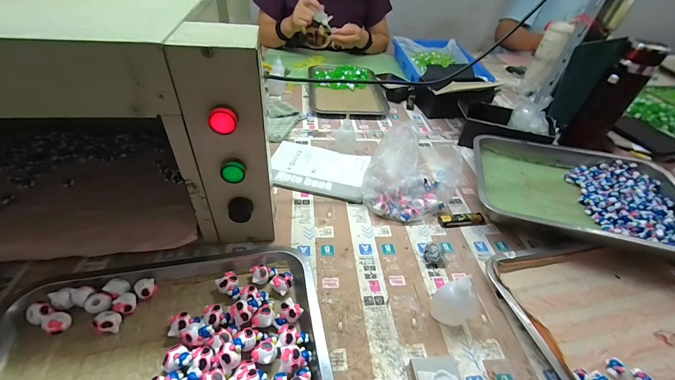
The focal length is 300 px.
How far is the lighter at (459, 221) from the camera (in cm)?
51.9
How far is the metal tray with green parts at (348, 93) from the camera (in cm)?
86.6
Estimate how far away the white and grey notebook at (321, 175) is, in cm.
59.5
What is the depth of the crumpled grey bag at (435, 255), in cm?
45.4
